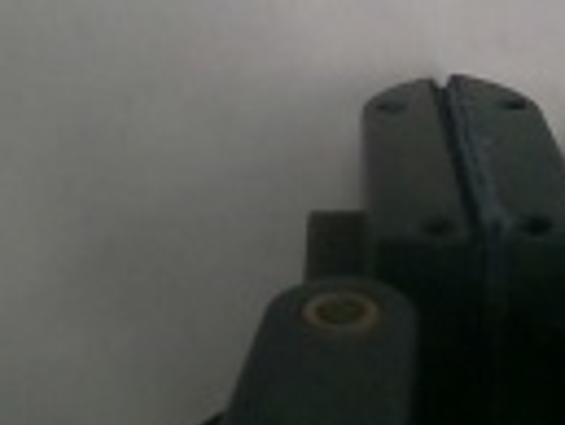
### How far do you reckon the surface at (45, 317) is from the surface at (387, 383) (cm)? Digits only.
6.3

### How far do you reckon the surface at (129, 15) is from the surface at (15, 63) (cm)? Digits only.
1.5

### How far do you reckon the surface at (370, 300) is from the surface at (440, 265) (cm)? Digits only.
0.7

### The surface at (387, 383) — depth (cm)? Digits only.
6.5

### How far away from the viewer does the surface at (45, 317) sit (cm)? Digits only.
11.8

### At what distance from the camera does the surface at (370, 300) appear (cm)? Digits only.
7.4

